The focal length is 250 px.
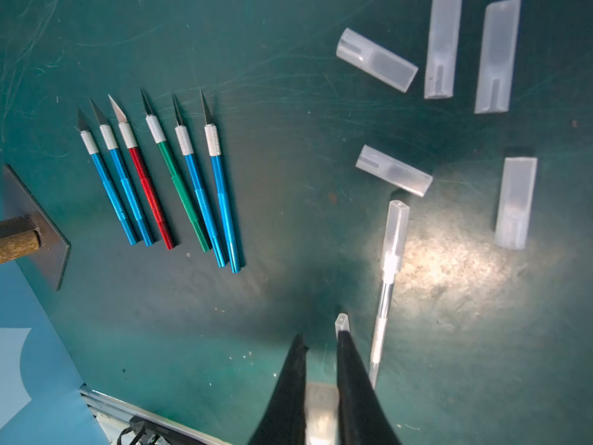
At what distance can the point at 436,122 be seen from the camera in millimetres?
120

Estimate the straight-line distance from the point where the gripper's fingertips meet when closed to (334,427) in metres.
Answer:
0.03

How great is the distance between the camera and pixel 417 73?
0.12 meters

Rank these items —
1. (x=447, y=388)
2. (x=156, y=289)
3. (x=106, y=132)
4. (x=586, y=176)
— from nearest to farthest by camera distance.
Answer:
1. (x=586, y=176)
2. (x=447, y=388)
3. (x=106, y=132)
4. (x=156, y=289)

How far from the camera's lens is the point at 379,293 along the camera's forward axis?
169 mm

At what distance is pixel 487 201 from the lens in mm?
121

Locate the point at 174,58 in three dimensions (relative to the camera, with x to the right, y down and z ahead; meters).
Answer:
(-0.087, -0.110, 0.181)

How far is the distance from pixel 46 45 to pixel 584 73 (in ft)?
1.30

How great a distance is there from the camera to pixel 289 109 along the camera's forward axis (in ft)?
0.51

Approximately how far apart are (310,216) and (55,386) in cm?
69.9

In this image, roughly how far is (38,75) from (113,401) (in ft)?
1.66

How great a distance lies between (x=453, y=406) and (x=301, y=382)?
0.17 m

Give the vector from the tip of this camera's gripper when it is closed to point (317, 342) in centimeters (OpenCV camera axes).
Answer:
(1.0, 4.7, 11.5)

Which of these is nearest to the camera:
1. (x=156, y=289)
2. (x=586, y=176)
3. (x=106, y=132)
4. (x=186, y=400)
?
(x=586, y=176)

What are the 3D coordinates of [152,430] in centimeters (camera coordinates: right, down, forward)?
(-22.5, 30.6, 43.4)

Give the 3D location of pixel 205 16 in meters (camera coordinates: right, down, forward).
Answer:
(-0.058, -0.124, 0.159)

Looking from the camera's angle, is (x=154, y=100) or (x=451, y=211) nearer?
(x=451, y=211)

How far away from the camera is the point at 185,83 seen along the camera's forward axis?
184 millimetres

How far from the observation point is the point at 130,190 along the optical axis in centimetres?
25.2

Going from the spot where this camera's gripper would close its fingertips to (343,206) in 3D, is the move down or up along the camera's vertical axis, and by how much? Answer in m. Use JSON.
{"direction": "up", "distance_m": 0.056}

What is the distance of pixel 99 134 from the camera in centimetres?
25.2

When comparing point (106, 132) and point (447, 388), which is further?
point (106, 132)

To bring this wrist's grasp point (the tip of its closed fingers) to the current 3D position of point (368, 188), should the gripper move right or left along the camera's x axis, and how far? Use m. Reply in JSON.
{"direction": "right", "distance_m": 0.036}

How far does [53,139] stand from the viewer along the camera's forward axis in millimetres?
293

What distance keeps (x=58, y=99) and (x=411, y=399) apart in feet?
1.34
